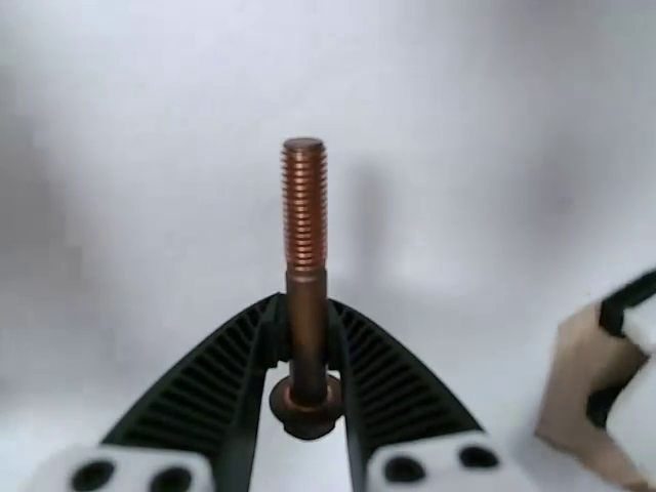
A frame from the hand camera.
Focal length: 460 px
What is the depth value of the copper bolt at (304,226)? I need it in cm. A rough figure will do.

11 cm

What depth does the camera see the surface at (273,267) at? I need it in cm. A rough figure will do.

16 cm

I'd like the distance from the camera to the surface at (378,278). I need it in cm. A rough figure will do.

16 cm

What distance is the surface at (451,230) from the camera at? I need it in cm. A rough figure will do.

16 cm

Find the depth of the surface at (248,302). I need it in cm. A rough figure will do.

16 cm

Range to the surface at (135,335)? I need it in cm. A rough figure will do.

16 cm

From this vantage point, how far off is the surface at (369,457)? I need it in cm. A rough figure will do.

8 cm

